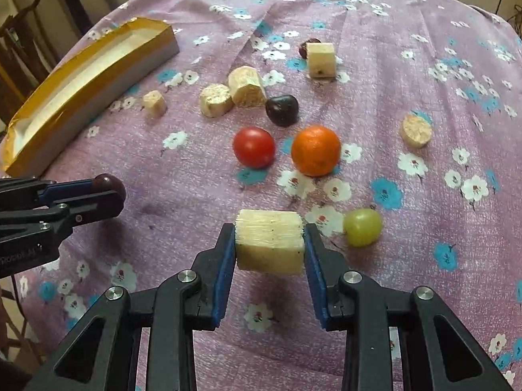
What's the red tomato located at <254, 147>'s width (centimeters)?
approximately 3.2 centimeters
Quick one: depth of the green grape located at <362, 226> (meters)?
approximately 0.139 meters
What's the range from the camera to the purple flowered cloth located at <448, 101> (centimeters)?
approximately 20.5 centimeters
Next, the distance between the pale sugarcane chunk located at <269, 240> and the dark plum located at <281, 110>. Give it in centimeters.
approximately 11.6 centimeters
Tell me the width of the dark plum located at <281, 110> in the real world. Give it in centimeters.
approximately 2.7 centimeters
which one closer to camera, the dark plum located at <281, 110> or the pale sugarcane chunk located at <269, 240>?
the pale sugarcane chunk
